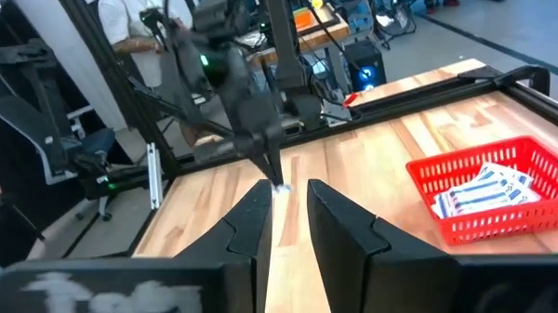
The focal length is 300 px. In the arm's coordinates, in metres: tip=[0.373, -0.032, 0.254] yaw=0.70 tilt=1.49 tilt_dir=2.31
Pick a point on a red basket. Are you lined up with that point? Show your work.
Red basket: at (441, 172)
Where the gripper would land, going straight down: below the picture
Gap right in the picture ≈ 0.155 m
Gap up in the picture ≈ 0.264 m
Picture right, in the arm's axes = (cos(yaw), sin(yaw)) = (cos(0.70), sin(0.70)) = (0.765, 0.644)
Picture up, in the arm's axes = (-sin(yaw), cos(yaw)) = (-0.644, 0.765)
Move = gap right × picture right + gap up × picture up = 0.155 × (0.765, 0.644) + 0.264 × (-0.644, 0.765) = (-0.051, 0.302) m
Goal = tip + move = (0.373, -0.032) + (-0.051, 0.302) = (0.322, 0.270) m
Length of the move = √((-0.051)² + 0.302²) = 0.306 m
Lined up (within 0.02 m)? 0.306 ≥ 0.02, so no
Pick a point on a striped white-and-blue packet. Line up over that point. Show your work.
Striped white-and-blue packet: at (497, 189)
Where the gripper would land, going straight down: below the picture
Gap right in the picture ≈ 0.192 m
Gap up in the picture ≈ 0.209 m
Picture right, in the arm's axes = (cos(yaw), sin(yaw)) = (cos(0.70), sin(0.70)) = (0.765, 0.644)
Picture up, in the arm's axes = (-sin(yaw), cos(yaw)) = (-0.644, 0.765)
Move = gap right × picture right + gap up × picture up = 0.192 × (0.765, 0.644) + 0.209 × (-0.644, 0.765) = (0.012, 0.284) m
Goal = tip + move = (0.373, -0.032) + (0.012, 0.284) = (0.385, 0.252) m
Length of the move = √(0.012² + 0.284²) = 0.284 m
Already lined up (within 0.02 m)? 0.284 ≥ 0.02, so no
